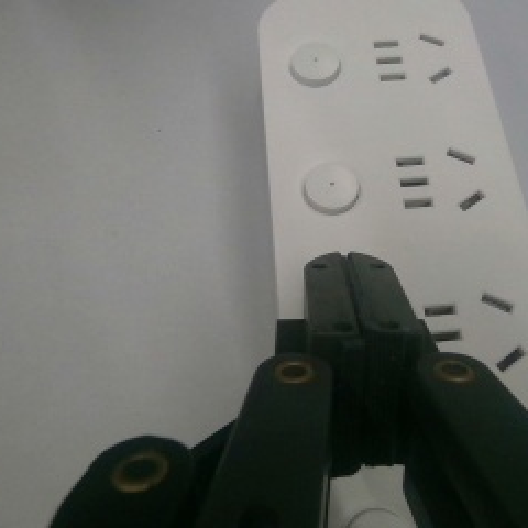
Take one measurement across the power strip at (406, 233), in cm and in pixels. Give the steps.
Actual size ~ 6.8 cm
Opposite edges: (276, 272), (521, 200)
Apparent size = sqrt((521 - 276)**2 + (272 - 200)**2) = 255 px
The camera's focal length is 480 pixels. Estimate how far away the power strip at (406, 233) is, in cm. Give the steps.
Depth = focal length * actual size / apparent size = 480 * 6.8 / 255 = 12.8 cm
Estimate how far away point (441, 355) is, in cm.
7.2
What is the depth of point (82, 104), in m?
0.18
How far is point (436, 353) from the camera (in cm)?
7.2
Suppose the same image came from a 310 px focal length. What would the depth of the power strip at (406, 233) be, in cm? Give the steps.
Depth = focal length * actual size / apparent size = 310 * 6.8 / 255 = 8.3 cm
